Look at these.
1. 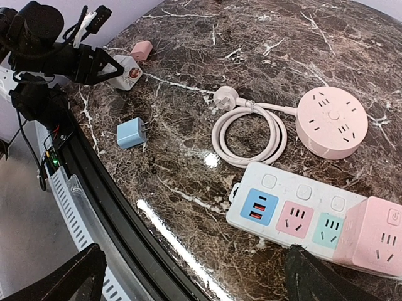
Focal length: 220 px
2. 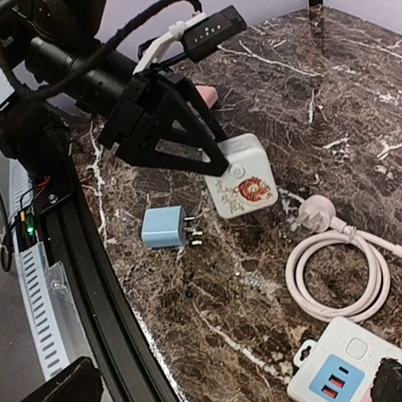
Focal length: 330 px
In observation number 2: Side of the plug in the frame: right.
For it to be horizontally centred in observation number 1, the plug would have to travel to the right.
